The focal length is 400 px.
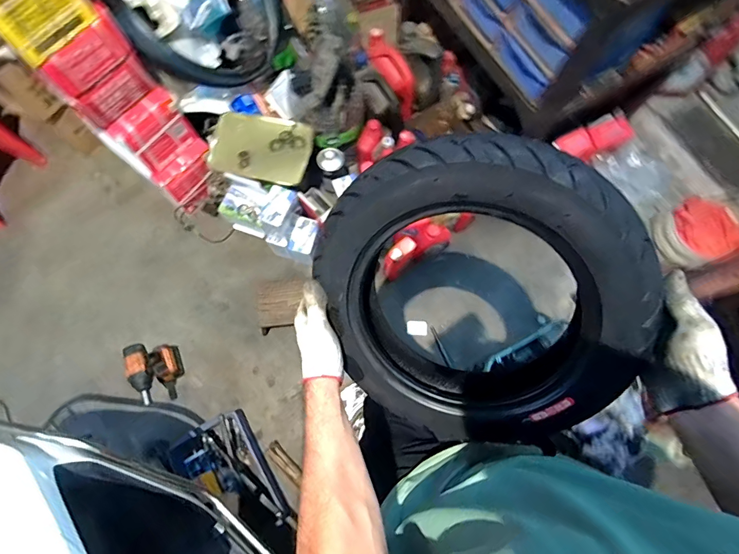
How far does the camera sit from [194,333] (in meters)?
1.47

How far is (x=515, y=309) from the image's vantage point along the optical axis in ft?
5.04

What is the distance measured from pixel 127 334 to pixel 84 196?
65.1 cm

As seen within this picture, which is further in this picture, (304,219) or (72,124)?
(72,124)

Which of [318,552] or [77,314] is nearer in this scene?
[318,552]

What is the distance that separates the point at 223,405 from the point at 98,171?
3.639 ft

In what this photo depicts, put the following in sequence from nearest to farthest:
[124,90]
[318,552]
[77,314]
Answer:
[318,552], [124,90], [77,314]

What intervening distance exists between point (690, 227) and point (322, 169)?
4.144 ft

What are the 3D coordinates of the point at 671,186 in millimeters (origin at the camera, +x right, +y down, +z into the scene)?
(1247, -373, 1654)

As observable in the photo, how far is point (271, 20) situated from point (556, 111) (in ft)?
3.19

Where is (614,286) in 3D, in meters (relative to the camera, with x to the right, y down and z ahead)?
(0.240, 0.009, 0.393)

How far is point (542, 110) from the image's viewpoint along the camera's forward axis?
1180mm

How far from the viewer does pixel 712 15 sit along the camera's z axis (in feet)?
3.83

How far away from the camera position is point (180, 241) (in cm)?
154.8

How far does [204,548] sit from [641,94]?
2.09 meters

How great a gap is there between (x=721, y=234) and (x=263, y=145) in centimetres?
153.6

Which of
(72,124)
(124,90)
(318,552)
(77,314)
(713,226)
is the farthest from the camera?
(72,124)

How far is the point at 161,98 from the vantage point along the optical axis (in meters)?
1.24

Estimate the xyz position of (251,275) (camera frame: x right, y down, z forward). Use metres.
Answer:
(-0.465, -0.005, 1.582)

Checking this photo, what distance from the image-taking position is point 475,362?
144.1 centimetres

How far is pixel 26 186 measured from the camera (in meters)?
1.65

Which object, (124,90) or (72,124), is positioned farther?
(72,124)

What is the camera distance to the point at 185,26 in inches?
50.27
